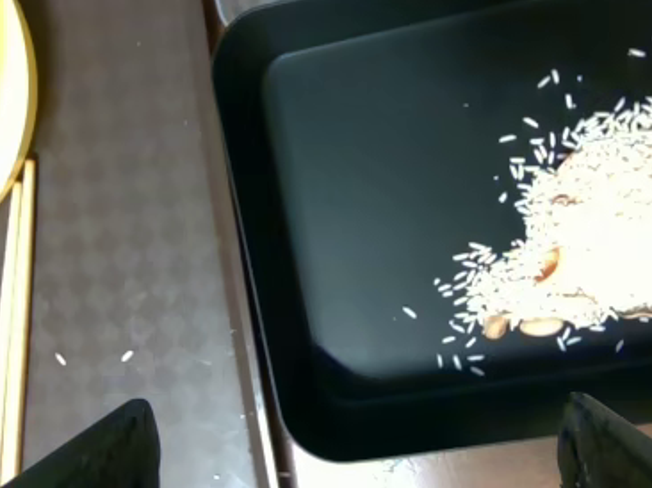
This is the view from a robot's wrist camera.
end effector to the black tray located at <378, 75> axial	193mm
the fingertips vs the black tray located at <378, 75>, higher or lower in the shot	lower
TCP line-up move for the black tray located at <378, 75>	13mm right; 29mm up
